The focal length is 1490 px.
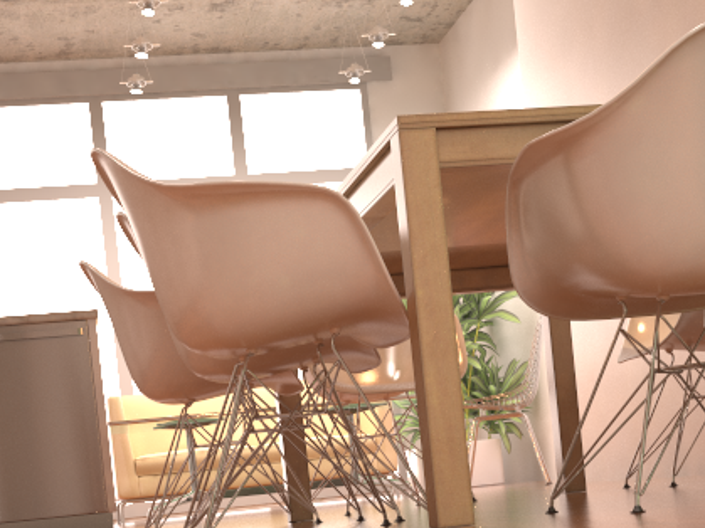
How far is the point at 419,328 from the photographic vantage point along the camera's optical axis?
116 inches

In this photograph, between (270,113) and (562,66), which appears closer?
(562,66)

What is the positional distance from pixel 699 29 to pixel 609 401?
13.5 ft

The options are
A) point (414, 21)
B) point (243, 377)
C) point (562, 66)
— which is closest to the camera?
point (243, 377)

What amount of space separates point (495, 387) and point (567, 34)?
329 centimetres

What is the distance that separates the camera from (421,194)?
2.98 metres

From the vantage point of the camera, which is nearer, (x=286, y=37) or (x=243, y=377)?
(x=243, y=377)

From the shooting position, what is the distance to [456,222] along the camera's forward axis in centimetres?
414

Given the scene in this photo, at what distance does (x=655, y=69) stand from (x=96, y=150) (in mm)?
1148

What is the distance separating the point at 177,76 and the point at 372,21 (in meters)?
1.50

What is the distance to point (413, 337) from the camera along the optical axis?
9.79 feet

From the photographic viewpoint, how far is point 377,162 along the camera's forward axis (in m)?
3.26

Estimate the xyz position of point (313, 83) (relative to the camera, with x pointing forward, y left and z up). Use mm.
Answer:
(11601, 287, 1325)

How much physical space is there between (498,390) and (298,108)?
2.93m

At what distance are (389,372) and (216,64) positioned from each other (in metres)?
6.21

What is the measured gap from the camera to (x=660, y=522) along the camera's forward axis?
223 centimetres

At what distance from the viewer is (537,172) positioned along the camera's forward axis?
301 centimetres

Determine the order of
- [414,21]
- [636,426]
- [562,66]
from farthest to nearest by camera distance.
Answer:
1. [414,21]
2. [562,66]
3. [636,426]

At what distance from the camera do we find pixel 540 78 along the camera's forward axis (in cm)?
742

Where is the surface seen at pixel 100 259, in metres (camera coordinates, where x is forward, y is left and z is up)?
(11.13, 1.85, 0.02)

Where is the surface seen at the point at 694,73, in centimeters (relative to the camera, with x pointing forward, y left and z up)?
(277, -61, 33)

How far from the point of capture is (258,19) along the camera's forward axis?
10.9m
